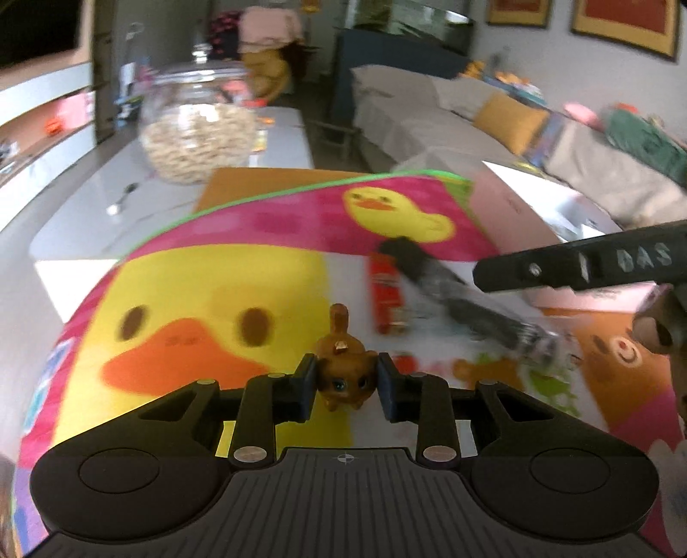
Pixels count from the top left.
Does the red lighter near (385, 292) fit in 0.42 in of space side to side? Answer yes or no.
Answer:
No
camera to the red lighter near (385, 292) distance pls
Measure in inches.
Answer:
9.6 in
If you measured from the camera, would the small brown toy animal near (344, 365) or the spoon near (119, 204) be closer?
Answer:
The small brown toy animal
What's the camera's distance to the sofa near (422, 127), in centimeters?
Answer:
119.6 cm
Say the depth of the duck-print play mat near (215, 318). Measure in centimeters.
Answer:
19.4 cm
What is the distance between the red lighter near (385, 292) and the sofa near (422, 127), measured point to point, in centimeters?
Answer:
118.9 cm
